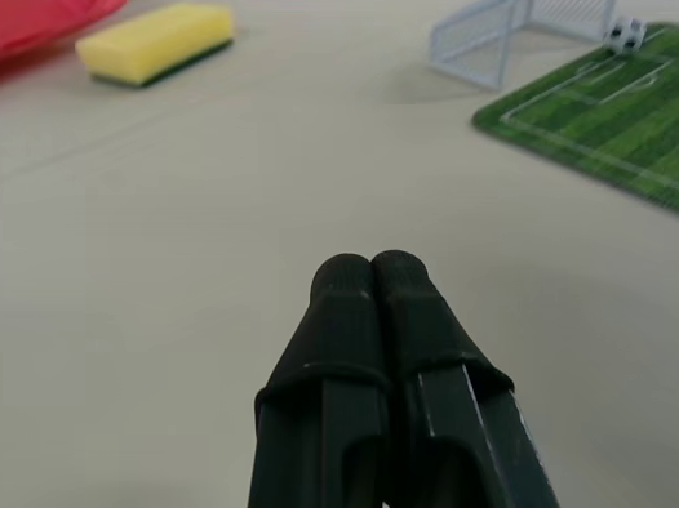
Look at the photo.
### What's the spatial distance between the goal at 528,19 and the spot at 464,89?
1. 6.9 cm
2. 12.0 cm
2

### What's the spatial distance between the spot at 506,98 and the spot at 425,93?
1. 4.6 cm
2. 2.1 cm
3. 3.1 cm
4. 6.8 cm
1

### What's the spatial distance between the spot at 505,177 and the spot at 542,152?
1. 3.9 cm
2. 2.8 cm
2

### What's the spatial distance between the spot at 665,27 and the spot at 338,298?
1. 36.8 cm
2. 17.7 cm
1

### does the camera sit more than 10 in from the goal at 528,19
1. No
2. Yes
2

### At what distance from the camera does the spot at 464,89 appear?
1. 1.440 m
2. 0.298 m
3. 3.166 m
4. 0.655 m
2

